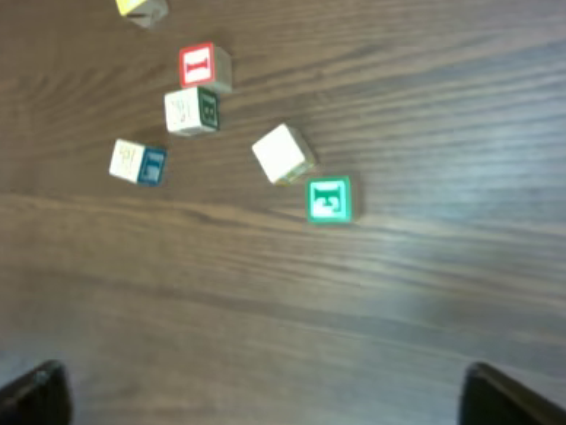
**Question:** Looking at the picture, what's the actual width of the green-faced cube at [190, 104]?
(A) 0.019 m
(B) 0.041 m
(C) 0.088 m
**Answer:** (B)

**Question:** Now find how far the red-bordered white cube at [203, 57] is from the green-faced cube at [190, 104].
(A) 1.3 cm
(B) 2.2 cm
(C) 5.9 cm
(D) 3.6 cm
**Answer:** (D)

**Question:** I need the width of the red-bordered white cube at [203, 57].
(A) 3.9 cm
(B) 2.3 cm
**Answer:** (A)

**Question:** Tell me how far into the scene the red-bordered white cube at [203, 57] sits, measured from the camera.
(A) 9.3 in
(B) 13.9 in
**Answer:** (B)

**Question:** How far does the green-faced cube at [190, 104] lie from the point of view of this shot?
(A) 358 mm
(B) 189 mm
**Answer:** (A)

